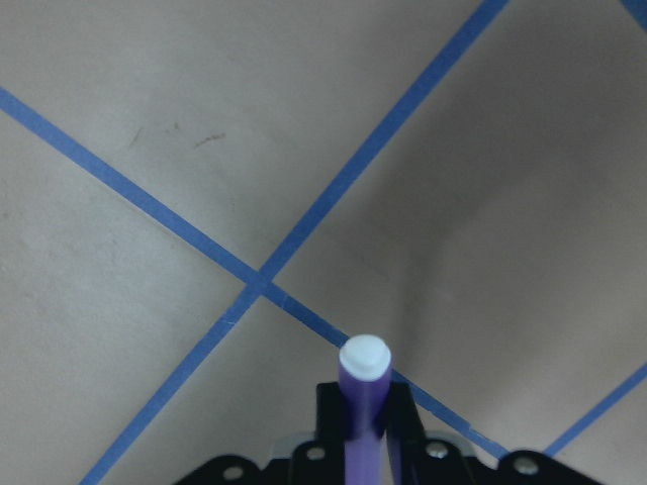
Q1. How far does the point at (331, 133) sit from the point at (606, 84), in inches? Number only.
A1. 5.8

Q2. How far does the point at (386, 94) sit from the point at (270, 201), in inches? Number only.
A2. 3.3

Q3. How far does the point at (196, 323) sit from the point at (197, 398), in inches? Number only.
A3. 2.1

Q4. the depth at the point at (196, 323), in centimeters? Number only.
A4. 28.4

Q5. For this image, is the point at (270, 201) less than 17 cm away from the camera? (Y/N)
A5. N

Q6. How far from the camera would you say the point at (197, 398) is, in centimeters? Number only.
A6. 30.2

